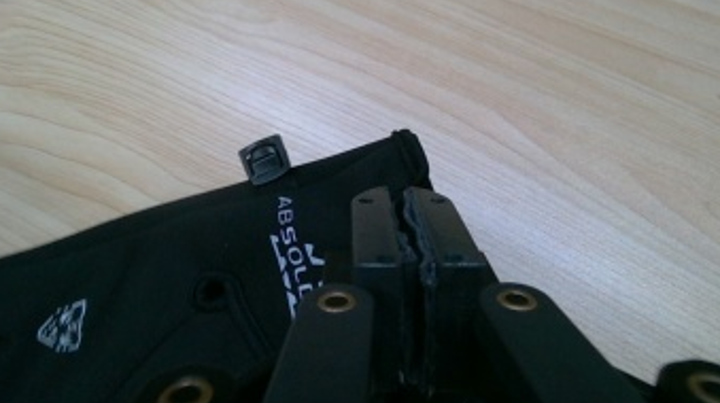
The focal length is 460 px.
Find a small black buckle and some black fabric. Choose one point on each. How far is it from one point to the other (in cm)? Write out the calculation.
Small black buckle: pixel (264, 158), depth ≈ 20.9 cm
Black fabric: pixel (56, 331), depth ≈ 18.9 cm
Difference in the image plane ≈ 11.1 cm
Depth difference = 20.9 − 18.9 = 2.0 cm
Straight-line distance = √(difference in the image plane² + depth difference²) = √(11.1² + 2.0²) = 11.3 cm
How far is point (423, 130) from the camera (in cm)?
21.7
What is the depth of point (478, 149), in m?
0.211
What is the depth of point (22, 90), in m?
0.242
